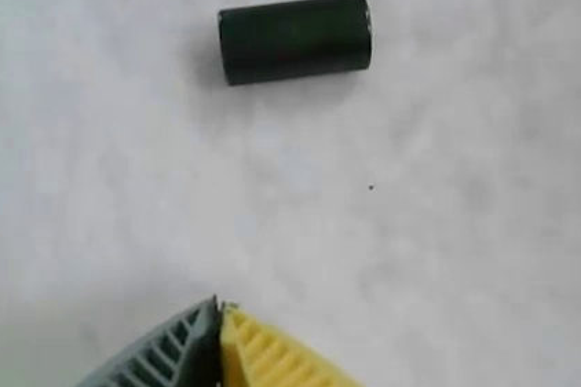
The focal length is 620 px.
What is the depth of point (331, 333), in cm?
14.0
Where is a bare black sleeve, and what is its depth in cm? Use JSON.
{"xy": [295, 37], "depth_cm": 14.1}
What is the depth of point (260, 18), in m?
0.142
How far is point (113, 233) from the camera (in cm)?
14.8
